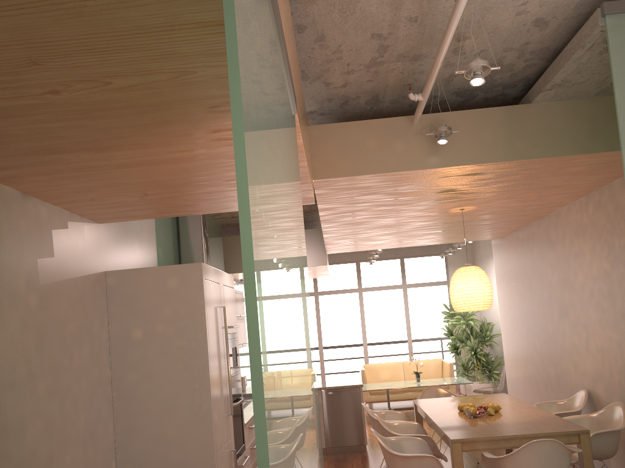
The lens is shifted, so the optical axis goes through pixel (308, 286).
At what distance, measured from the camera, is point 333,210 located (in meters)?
4.98

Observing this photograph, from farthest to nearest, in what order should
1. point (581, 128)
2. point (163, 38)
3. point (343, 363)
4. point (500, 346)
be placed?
point (343, 363) → point (500, 346) → point (581, 128) → point (163, 38)

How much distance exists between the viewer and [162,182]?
2994 millimetres

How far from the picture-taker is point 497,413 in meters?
4.93

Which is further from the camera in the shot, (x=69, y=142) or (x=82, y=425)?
(x=82, y=425)

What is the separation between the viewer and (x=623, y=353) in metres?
4.78

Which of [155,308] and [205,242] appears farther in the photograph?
[205,242]

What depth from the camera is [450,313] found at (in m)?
11.7

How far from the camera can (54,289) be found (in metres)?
3.22

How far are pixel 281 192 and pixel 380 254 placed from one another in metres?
11.4

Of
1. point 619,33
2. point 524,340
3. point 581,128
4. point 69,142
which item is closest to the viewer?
point 69,142

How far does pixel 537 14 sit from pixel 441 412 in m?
3.50

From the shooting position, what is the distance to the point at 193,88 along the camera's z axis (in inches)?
73.9

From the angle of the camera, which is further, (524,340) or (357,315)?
(357,315)

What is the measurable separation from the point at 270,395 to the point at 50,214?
3.02 m

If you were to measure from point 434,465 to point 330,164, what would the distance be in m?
2.41

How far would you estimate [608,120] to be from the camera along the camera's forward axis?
3772 millimetres

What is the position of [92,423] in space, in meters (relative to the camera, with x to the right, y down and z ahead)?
(-1.42, 0.90, 3.55)

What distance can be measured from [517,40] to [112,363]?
11.3 ft

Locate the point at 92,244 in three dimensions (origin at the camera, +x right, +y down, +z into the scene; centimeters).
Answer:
(-152, -29, 378)

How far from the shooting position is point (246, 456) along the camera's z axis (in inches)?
191

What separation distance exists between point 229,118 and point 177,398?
233 cm

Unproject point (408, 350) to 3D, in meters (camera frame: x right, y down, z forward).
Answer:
(2.27, 1.47, 12.29)
